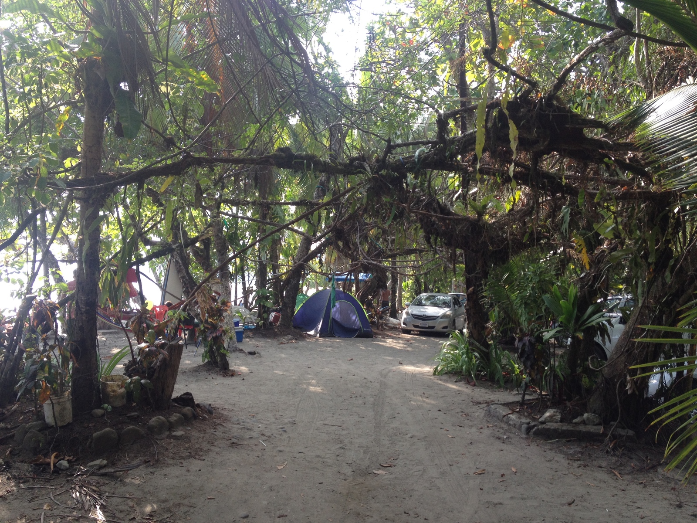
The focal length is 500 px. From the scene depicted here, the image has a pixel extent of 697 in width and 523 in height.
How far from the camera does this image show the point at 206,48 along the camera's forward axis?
4070 millimetres

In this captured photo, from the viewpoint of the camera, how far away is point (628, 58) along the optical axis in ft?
19.9

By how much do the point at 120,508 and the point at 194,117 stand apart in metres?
4.85

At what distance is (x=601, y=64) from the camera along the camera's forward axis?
286 inches

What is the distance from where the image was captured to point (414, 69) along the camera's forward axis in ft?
31.4

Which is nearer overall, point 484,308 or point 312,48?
point 312,48

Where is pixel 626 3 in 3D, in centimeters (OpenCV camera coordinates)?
(117, -108, 208)

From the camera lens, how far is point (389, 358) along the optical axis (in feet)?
38.2

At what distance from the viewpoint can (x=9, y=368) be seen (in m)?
5.24

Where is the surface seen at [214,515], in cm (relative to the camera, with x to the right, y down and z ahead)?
(-99, 188, 367)

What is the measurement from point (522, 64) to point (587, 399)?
415cm

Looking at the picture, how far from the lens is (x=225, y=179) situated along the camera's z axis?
24.3 feet

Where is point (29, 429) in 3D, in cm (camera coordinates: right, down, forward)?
(-289, 152, 450)

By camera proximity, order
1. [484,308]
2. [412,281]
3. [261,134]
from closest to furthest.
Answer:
[261,134]
[484,308]
[412,281]

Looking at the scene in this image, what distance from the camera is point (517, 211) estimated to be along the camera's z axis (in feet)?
19.7

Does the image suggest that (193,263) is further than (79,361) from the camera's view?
Yes

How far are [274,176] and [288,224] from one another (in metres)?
4.12

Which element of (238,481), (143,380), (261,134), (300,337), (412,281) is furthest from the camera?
(412,281)

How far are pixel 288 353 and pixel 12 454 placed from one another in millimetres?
7532

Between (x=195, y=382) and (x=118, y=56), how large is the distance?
5543 millimetres

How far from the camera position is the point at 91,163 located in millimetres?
5090

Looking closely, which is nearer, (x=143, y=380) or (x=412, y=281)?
(x=143, y=380)

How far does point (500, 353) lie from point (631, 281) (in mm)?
3694
